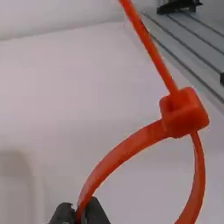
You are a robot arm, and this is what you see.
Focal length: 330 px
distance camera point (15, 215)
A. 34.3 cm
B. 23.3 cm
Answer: A
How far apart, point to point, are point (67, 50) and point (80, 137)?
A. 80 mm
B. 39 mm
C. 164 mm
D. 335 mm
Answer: D
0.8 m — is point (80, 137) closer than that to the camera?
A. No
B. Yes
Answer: B
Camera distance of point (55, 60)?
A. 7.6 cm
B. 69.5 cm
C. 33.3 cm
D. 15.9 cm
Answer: B
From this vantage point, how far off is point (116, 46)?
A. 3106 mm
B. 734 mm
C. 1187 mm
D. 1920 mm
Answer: B
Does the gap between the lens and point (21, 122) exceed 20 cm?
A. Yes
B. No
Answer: A
